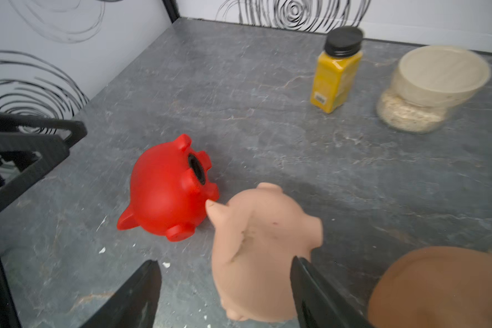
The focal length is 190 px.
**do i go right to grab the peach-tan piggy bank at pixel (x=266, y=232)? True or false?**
true

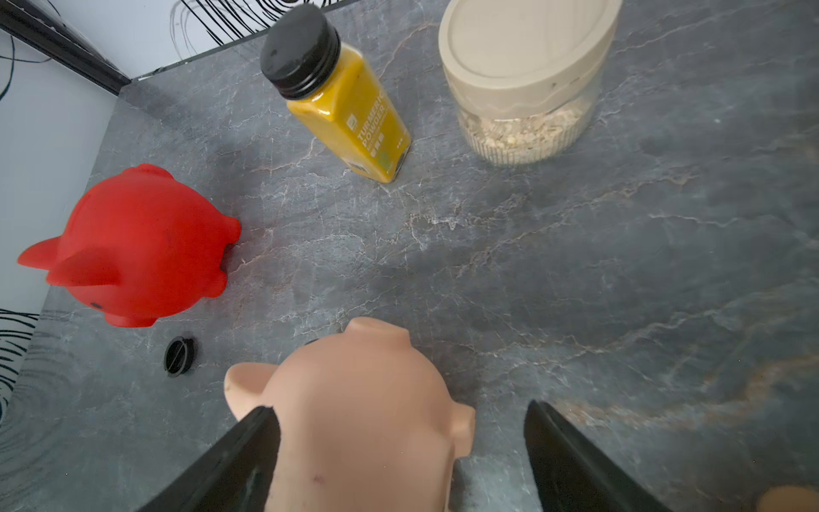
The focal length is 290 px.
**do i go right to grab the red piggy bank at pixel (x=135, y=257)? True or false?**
false

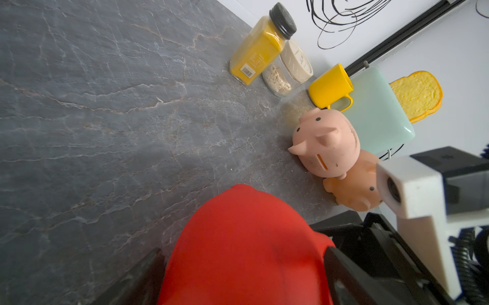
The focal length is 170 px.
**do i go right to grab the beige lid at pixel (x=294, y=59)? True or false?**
true

